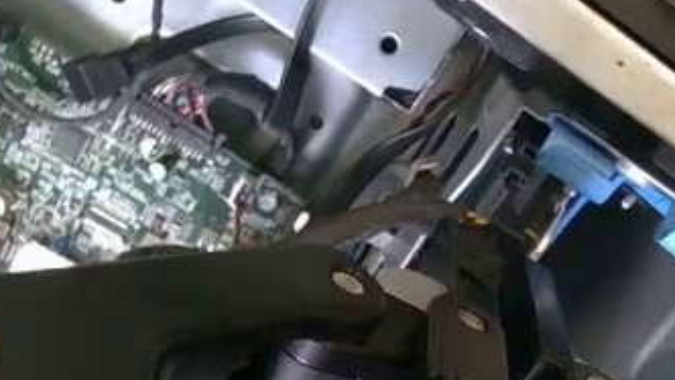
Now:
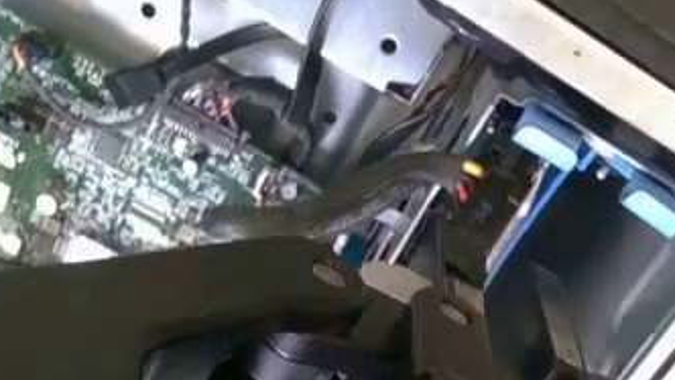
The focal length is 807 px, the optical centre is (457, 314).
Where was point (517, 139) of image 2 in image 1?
[541, 161]
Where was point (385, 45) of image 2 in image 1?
[385, 44]
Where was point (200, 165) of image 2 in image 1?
[169, 168]
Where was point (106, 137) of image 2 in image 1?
[65, 132]
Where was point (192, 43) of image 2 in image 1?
[164, 32]
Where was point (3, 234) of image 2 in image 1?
out of view
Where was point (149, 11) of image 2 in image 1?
out of view
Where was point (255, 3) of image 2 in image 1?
out of view
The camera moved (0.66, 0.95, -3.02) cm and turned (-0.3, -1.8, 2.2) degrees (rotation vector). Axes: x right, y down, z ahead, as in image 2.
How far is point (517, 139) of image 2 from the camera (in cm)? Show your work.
Same point in image 1: (541, 161)
Lens distortion: small
Without the rotation = (541, 161) rotated by (0.3, 1.8, -2.2) degrees = (561, 152)
Disparity in x = 561 - 517 = 44 px
Pixels from centre = 561 - 457 = 104 px
Depth = (focal length * move right - pixels from centre * move ahead) / disparity = (807 * 0.66 - 104 * (-3.02)) / 44 = (532.62 - (-314.08)) / 44 = 846.7 / 44 = 19.2 cm
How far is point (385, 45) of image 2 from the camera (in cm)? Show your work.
Same point in image 1: (385, 44)
Lens distortion: small
Without the rotation = (385, 44) rotated by (0.3, 1.8, -2.2) degrees = (400, 42)
Disparity in x = 400 - 385 = 15 px
Pixels from centre = 400 - 457 = -57 px
Depth = (focal length * move right - pixels from centre * move ahead) / disparity = (807 * 0.66 - (-57) * (-3.02)) / 15 = (532.62 - 172.14) / 15 = 360.48 / 15 = 24.0 cm
